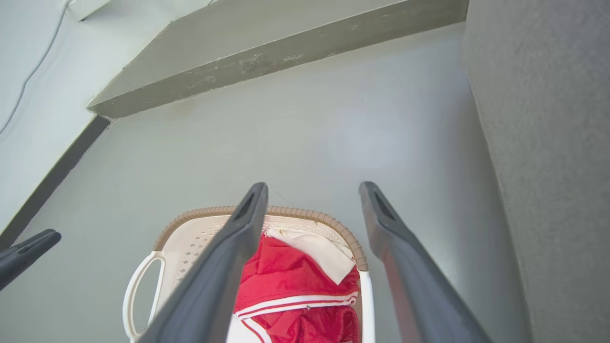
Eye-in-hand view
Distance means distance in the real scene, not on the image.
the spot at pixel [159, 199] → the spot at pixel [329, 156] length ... 44.0 cm.
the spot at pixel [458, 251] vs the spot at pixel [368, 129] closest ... The spot at pixel [458, 251].
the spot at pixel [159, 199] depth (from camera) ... 57.2 cm.
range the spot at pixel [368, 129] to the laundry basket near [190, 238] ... 35.4 cm.
